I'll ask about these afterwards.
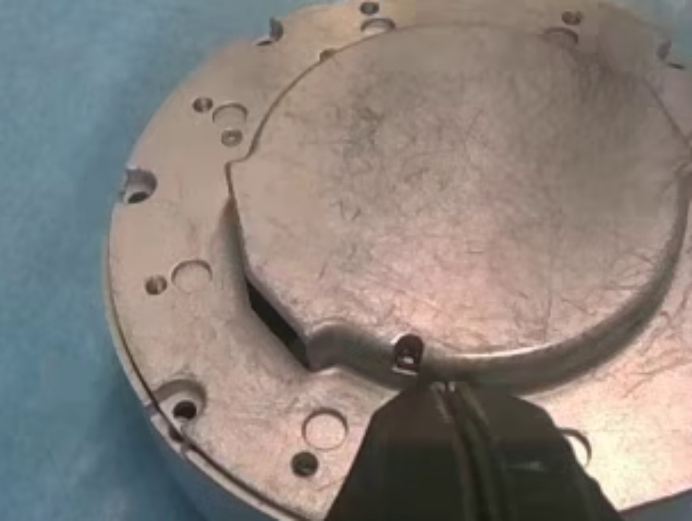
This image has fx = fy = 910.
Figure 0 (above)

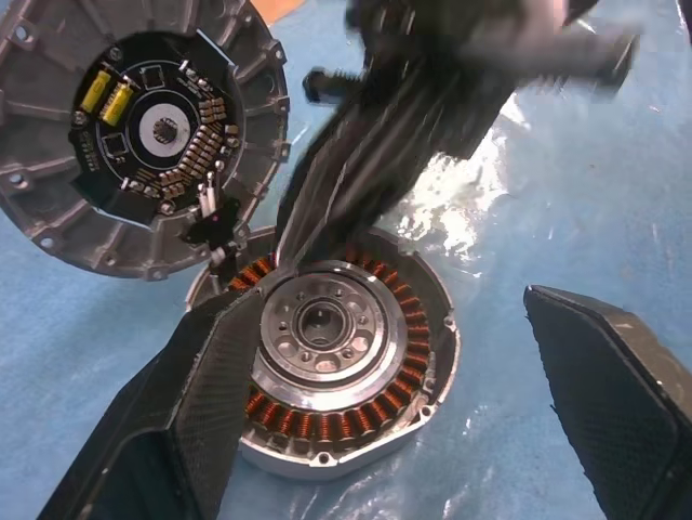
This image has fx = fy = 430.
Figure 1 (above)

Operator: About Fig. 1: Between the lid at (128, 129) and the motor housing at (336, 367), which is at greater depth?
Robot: the motor housing
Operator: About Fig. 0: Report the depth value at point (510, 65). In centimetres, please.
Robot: 13.2 cm
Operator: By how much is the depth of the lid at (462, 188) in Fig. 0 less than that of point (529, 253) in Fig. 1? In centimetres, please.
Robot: 10.9 cm
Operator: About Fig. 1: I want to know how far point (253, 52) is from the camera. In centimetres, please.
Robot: 13.4 cm
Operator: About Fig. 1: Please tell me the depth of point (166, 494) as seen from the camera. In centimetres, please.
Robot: 6.1 cm
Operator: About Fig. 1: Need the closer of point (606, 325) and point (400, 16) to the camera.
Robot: point (606, 325)
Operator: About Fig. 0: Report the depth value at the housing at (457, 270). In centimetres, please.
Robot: 11.1 cm
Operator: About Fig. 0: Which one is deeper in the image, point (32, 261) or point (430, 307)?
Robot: point (32, 261)
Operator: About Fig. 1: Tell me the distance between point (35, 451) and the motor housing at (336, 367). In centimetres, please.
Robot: 10.7 cm
